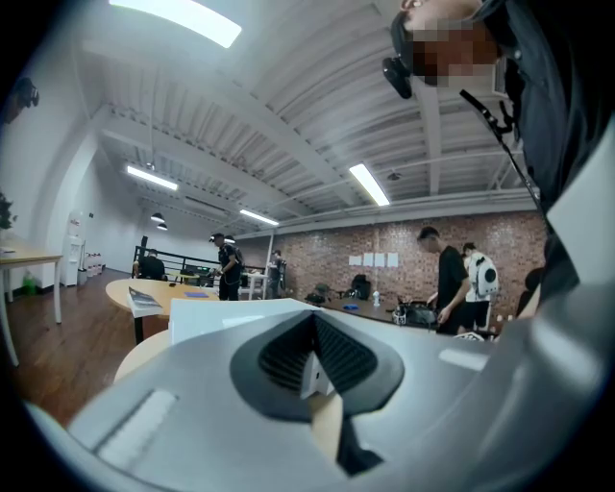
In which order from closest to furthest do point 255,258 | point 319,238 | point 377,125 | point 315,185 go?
point 377,125 → point 315,185 → point 319,238 → point 255,258

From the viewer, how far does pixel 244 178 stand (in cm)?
276.2

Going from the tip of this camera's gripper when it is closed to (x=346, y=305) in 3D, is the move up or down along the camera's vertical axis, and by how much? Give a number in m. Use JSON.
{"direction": "down", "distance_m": 0.720}

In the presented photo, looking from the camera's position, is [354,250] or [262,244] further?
[262,244]

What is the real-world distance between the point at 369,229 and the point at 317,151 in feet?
6.92

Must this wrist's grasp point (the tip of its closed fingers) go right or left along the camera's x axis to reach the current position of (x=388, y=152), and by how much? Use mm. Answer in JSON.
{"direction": "right", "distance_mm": 1260}

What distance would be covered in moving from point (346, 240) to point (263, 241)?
3.04 m

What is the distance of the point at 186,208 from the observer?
3.96m

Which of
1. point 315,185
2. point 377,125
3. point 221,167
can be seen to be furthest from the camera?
point 315,185

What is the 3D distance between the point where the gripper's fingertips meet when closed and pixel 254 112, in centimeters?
198.4

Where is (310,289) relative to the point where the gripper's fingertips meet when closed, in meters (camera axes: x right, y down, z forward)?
(0.109, 1.324, 3.763)

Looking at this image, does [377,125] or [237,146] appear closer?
[377,125]

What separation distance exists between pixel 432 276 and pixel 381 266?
1.06 meters

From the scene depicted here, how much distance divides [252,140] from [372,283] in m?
3.54

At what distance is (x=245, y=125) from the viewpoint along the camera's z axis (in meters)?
1.64

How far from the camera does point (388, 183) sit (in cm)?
258.7

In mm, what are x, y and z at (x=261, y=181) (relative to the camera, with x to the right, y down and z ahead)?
(-1016, -1343, 3067)

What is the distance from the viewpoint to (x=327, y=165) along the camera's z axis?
2297 millimetres

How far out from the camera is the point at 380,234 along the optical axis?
306.9 cm

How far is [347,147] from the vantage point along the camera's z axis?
1931 millimetres

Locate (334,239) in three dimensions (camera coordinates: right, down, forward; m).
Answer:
(0.756, -0.012, 3.812)

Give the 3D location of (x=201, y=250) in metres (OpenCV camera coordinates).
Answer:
(-3.632, 0.352, 4.334)

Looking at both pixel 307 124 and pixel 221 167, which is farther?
pixel 221 167

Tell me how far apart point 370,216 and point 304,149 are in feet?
7.30

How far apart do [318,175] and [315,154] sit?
0.34 metres

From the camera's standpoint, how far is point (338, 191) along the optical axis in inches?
104.25

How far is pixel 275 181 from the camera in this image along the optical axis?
3058 millimetres
